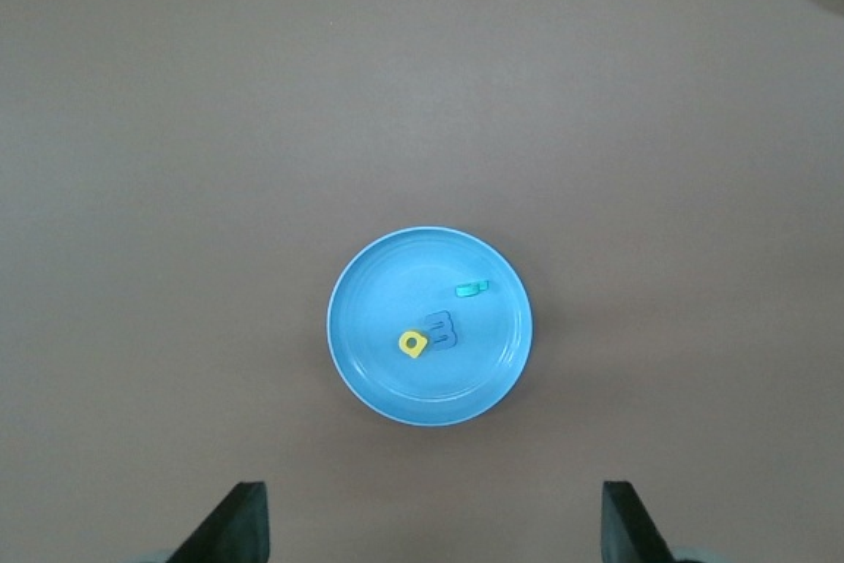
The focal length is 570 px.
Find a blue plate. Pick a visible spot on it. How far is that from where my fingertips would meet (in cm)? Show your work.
Where the fingertips would meet: pixel (437, 494), depth ≈ 16.4 cm
Blue plate: pixel (411, 280), depth ≈ 55.8 cm
Ahead = object depth − fingertip depth = 55.8 − 16.4 = 39.4 cm
Right of the fingertips ≈ -4.9 cm
Down from the fingertips ≈ -6.2 cm
Distance = √(ahead² + right² + down²) = √(39.4² + (-4.9)² + (-6.2)²) = 40.2 cm
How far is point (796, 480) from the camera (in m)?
0.600
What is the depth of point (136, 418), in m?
0.582
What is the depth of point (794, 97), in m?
0.541
